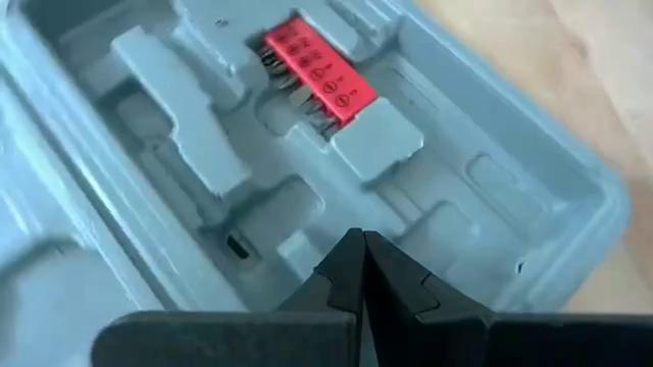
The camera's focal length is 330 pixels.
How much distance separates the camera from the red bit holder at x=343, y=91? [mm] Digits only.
127
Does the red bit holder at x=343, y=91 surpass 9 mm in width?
Yes
